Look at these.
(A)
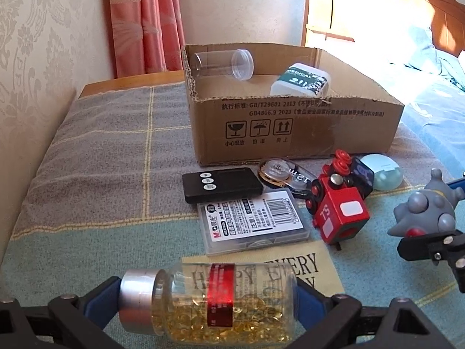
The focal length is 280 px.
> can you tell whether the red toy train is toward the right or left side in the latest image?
Right
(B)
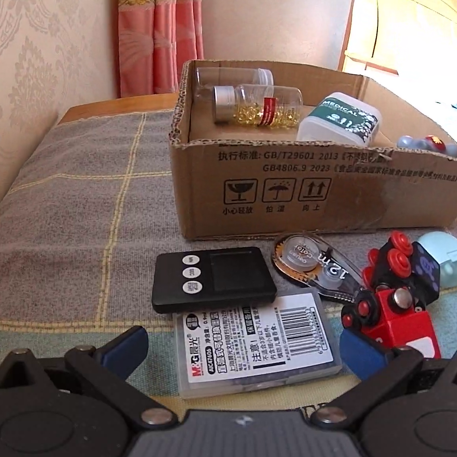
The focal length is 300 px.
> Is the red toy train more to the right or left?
Right
